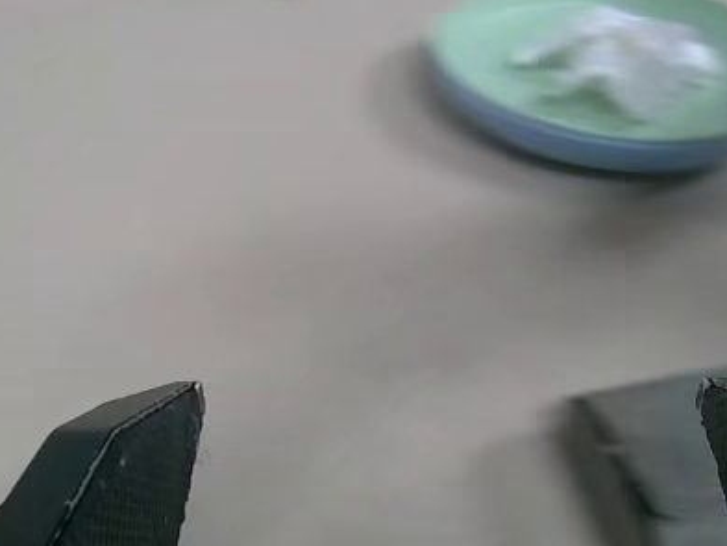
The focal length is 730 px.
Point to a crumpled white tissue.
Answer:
(609, 50)

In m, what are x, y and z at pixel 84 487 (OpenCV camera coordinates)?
(-0.026, 0.020, 0.067)

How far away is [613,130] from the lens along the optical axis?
13.70 inches

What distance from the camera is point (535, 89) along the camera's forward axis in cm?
37.6

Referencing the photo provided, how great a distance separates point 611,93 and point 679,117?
0.035 meters

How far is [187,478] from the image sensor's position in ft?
0.317

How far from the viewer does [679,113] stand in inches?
14.23

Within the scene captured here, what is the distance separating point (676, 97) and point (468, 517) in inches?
10.56

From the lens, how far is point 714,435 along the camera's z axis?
3.79 inches

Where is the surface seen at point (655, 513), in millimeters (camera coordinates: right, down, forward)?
(75, 61, 178)

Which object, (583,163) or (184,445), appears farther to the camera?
(583,163)

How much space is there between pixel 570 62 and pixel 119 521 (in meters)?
0.362

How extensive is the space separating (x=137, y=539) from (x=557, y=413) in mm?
178

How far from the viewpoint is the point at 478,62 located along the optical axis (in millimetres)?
395

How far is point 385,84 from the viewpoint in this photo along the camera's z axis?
402 millimetres

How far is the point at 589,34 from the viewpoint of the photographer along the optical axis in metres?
0.390

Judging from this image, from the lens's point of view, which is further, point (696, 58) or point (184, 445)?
point (696, 58)
